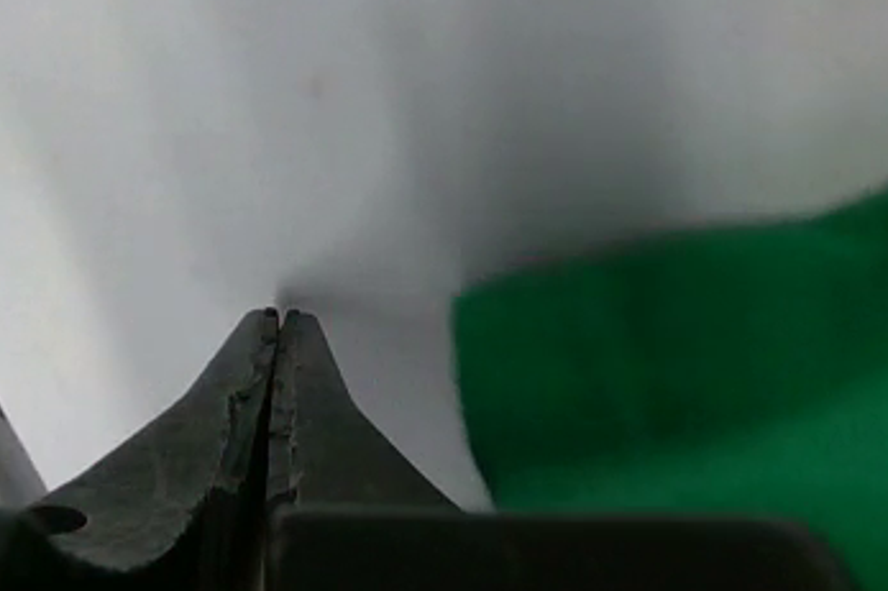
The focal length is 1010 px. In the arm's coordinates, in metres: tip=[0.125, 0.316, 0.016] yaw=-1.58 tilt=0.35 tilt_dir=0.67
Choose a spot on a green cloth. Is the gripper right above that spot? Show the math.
Green cloth: at (886, 369)
Spot straight below the gripper: (288, 318)
Gap right in the picture ≈ 0.079 m
Gap up in the picture ≈ 0.012 m (as if seen from straight overhead; perspective puts the point's pixel below the landing spot)
Picture right, in the arm's axes = (cos(yaw), sin(yaw)) = (cos(-1.58), sin(-1.58)) = (-0.009, -1.000)
Picture up, in the arm's axes = (-sin(yaw), cos(yaw)) = (1.000, -0.009)
Move = gap right × picture right + gap up × picture up = 0.079 × (-0.009, -1.000) + 0.012 × (1.000, -0.009) = (0.011, -0.079) m
Target = tip + move = (0.125, 0.316) + (0.011, -0.079) = (0.136, 0.237) m
Length of the move = √(0.011² + (-0.079)²) = 0.080 m
Lined up (within 0.02 m)? 0.080 ≥ 0.02, so no
